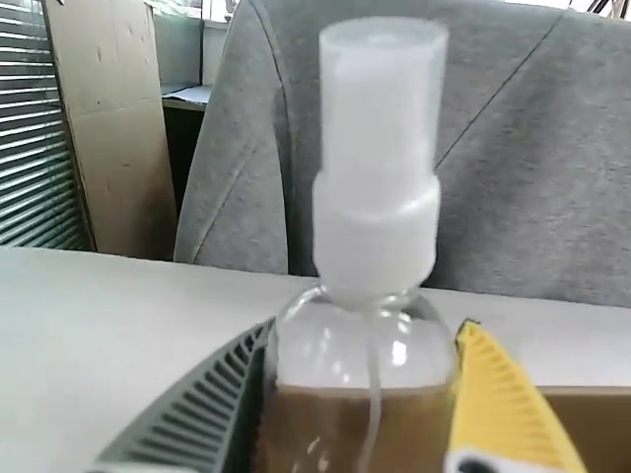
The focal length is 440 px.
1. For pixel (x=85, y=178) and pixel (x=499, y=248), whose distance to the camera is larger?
That would be pixel (x=85, y=178).
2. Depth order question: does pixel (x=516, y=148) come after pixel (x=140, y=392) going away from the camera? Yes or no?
Yes.
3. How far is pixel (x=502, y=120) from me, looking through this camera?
Roughly 303mm from the viewpoint.
